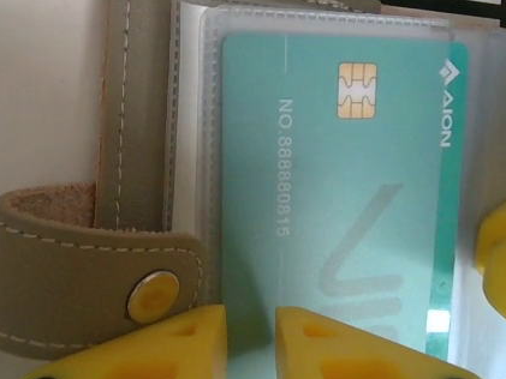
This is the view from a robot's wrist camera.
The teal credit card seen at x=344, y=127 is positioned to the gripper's right.
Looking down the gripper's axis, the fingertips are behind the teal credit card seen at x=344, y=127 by 2.0 centimetres.
